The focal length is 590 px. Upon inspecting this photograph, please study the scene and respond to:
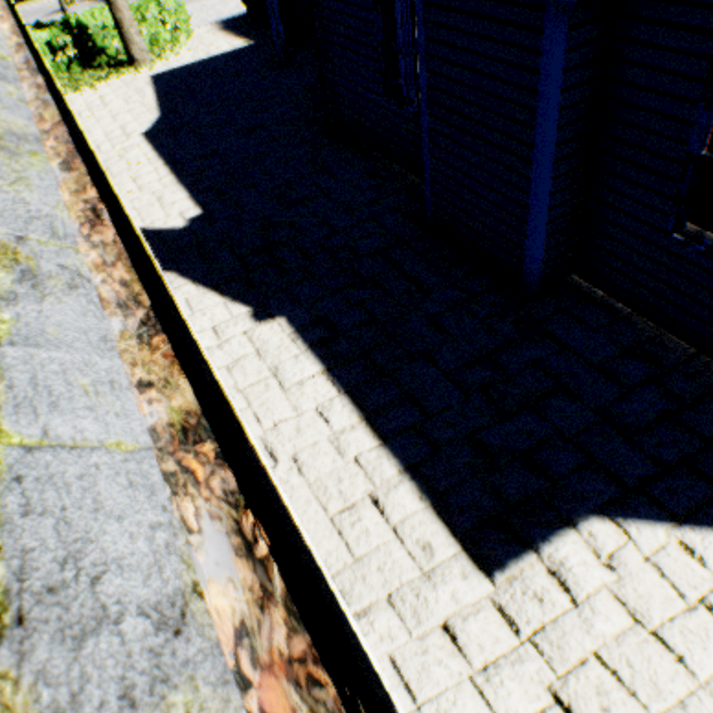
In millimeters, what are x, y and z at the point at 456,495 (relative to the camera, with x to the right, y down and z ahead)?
(817, 1155, 4966)

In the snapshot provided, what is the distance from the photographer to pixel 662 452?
504 cm

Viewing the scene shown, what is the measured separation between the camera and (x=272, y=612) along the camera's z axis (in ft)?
3.60

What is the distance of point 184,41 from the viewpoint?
17.0 meters

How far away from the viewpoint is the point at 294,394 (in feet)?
19.8

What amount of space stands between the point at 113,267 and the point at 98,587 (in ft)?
4.85

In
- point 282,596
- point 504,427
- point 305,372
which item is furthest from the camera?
point 305,372

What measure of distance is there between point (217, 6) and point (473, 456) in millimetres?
19816

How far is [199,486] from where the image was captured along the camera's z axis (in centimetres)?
133

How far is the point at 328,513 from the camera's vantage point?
16.3ft

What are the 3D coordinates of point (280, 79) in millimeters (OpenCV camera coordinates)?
(-1772, -6295, 13232)

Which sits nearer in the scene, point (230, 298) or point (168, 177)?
point (230, 298)

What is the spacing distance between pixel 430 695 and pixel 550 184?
4563 mm

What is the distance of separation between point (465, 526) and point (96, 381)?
4.00m

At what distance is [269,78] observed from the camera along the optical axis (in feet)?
44.1

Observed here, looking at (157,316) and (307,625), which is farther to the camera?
(157,316)

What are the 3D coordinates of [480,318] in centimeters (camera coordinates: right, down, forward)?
(133, -41, 652)

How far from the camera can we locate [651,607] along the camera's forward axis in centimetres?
417

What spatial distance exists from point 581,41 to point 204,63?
1258cm

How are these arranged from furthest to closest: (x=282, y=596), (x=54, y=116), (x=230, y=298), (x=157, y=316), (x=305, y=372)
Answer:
(x=230, y=298) > (x=305, y=372) > (x=54, y=116) > (x=157, y=316) > (x=282, y=596)

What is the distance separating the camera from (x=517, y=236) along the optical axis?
6.46 metres

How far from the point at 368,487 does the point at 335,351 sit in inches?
70.5

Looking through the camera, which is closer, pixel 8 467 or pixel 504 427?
pixel 8 467
